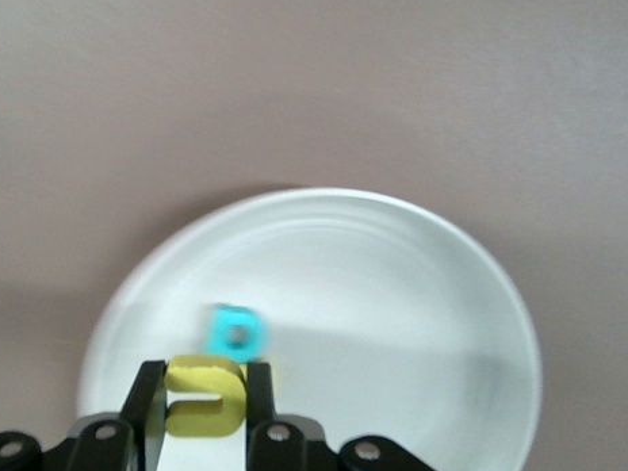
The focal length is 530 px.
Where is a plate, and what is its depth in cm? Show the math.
Position in the image: (399, 332)
Edges: (126, 280), (540, 374)
Apparent span = sqrt((540 - 126)^2 + (374 - 280)^2) = 425 px
Physical span ≈ 18.3 cm
Distance from the camera = focal length * physical span / apparent span = 530 * 18.3 / 425 = 22.8 cm
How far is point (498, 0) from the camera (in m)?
0.223
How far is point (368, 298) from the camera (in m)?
0.237
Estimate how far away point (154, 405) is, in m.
0.139
